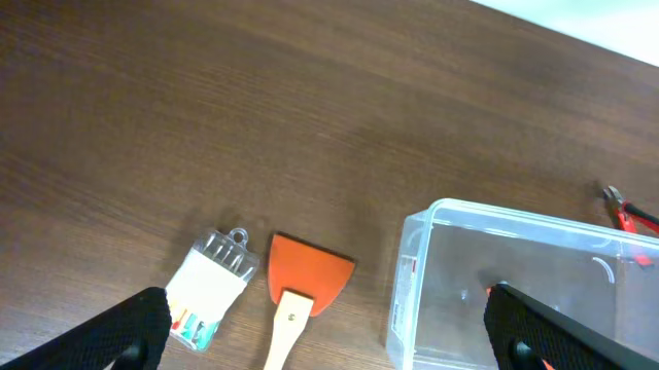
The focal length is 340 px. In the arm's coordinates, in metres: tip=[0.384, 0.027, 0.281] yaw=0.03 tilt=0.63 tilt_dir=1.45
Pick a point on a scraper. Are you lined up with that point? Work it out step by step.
Scraper: pixel (307, 276)
Spot straight below the gripper: (300, 257)
Gap right in the picture ≈ 0.007 m
Gap up in the picture ≈ -0.022 m
Picture right, in the arm's axes = (cos(yaw), sin(yaw)) = (cos(0.03), sin(0.03)) = (1.000, 0.030)
Picture up, in the arm's axes = (-sin(yaw), cos(yaw)) = (-0.030, 1.000)
Move = gap right * picture right + gap up * picture up = 0.007 * (1.000, 0.030) + (-0.022) * (-0.030, 1.000) = (0.008, -0.022) m
Target = tip + move = (0.384, 0.027) + (0.008, -0.022) = (0.392, 0.005) m
Length of the move = sqrt(0.008^2 + (-0.022)^2) = 0.023 m
Lined up (within 0.02 m)? 0.023 >= 0.02, so no
